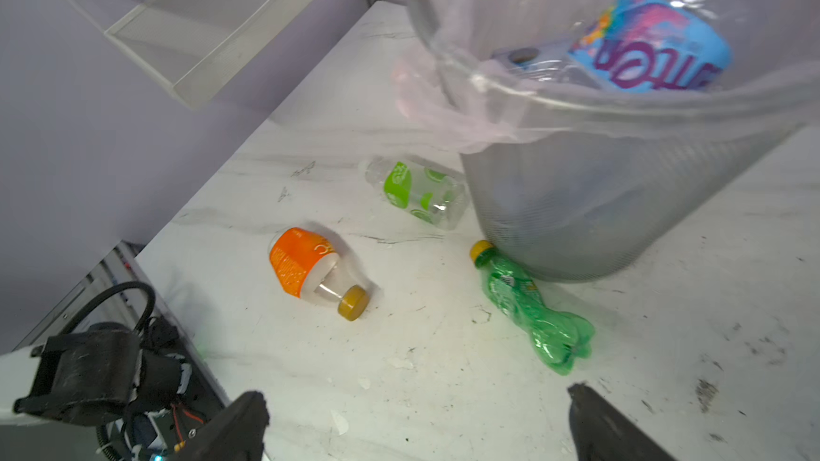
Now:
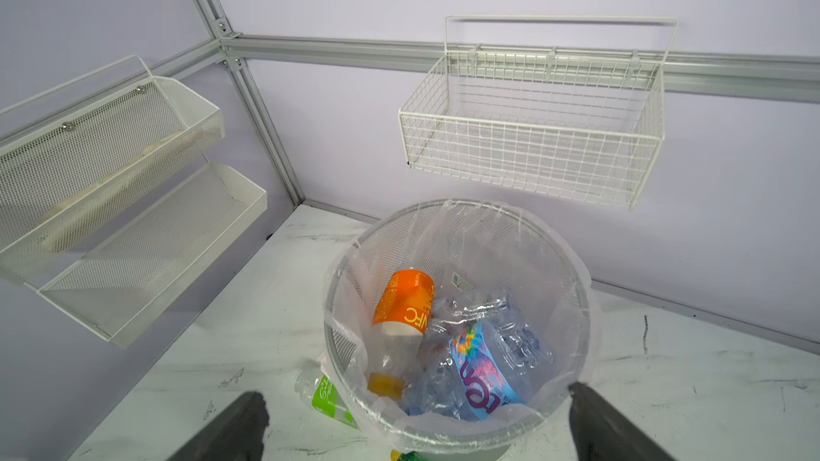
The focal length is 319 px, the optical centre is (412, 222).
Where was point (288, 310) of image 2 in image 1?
[360, 109]
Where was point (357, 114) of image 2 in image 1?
out of view
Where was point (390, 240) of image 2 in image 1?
out of view
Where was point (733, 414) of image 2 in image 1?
out of view
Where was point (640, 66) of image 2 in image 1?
out of view
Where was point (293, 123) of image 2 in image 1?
out of view
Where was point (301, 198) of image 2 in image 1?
out of view
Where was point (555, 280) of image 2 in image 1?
out of view
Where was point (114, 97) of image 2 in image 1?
out of view
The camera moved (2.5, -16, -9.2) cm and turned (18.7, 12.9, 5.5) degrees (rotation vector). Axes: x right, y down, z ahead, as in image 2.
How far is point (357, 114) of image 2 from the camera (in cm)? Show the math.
Match in image 1: out of view, so can't triangulate
Estimated depth ≈ 64.1 cm
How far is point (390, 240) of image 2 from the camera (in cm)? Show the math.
Match in image 1: out of view, so can't triangulate
Estimated depth ≈ 41.7 cm
